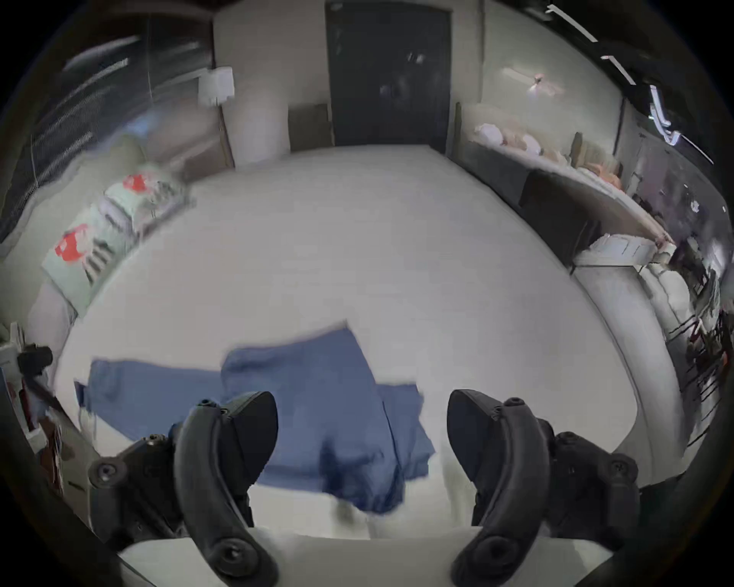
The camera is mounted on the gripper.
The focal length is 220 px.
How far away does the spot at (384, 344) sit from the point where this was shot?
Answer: 264 millimetres
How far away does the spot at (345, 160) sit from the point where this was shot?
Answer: 865 millimetres
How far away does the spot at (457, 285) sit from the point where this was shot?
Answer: 328 millimetres
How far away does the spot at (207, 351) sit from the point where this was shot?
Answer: 256 millimetres
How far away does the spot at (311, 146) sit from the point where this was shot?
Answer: 1598 millimetres
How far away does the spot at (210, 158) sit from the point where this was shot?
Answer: 1653 millimetres
